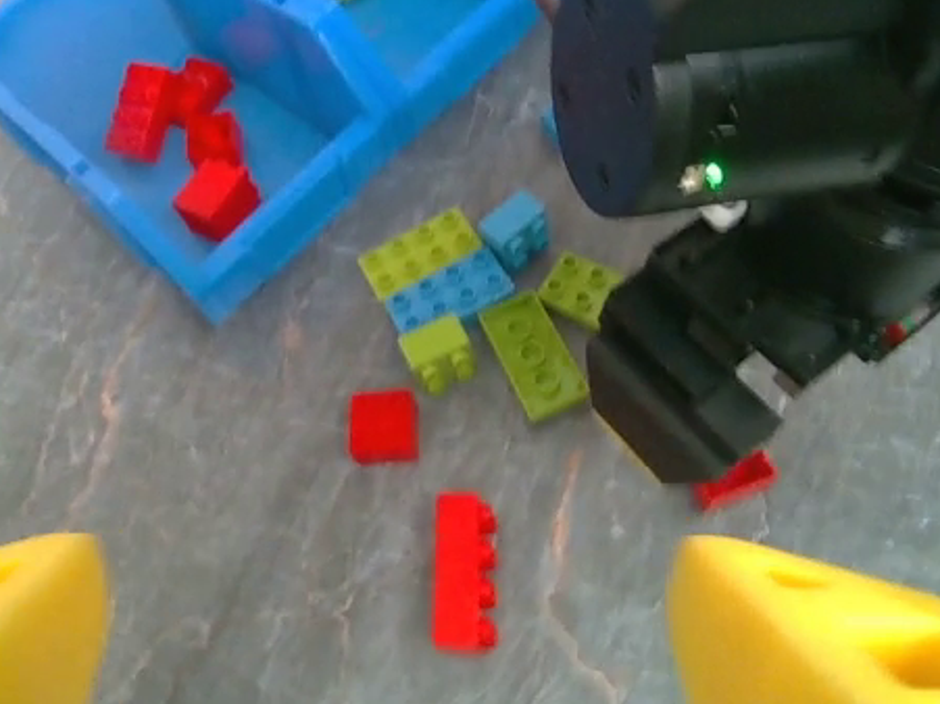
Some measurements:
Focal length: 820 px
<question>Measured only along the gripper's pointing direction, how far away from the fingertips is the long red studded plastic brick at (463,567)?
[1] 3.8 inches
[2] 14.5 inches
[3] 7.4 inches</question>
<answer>3</answer>
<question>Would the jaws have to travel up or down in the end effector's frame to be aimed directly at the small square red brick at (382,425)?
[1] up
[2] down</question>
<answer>2</answer>
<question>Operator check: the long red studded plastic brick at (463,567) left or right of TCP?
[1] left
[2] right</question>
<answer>2</answer>
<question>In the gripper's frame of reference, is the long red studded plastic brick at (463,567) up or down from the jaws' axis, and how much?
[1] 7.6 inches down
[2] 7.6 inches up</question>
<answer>1</answer>
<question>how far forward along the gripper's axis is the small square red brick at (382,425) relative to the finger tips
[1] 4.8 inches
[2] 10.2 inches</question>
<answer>2</answer>
